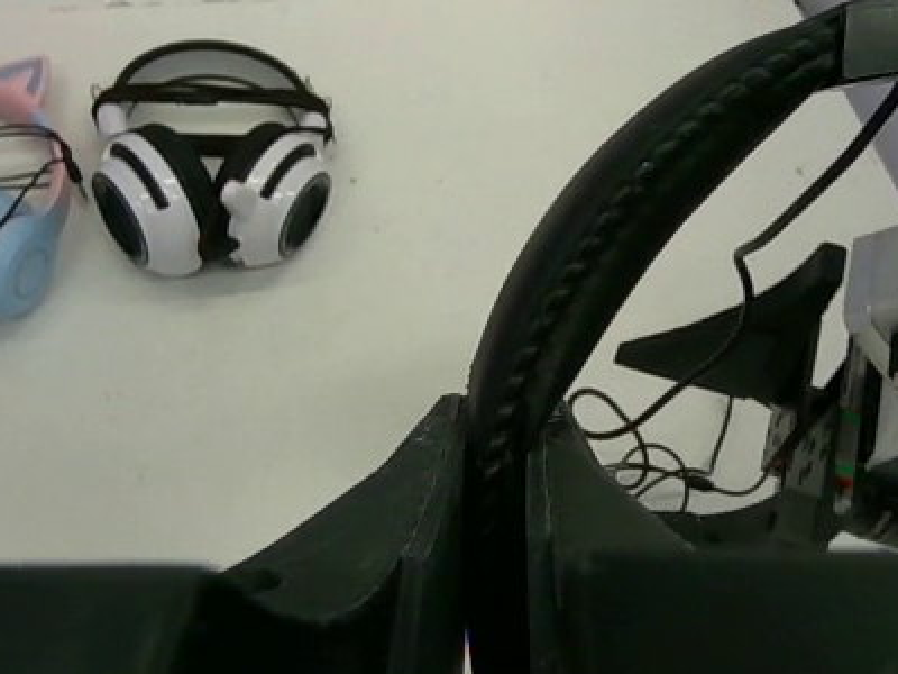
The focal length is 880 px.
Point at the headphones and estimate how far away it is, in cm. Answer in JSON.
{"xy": [173, 216], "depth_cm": 53.9}
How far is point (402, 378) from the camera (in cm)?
62.6
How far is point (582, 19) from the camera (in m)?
0.847
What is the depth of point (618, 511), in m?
0.093
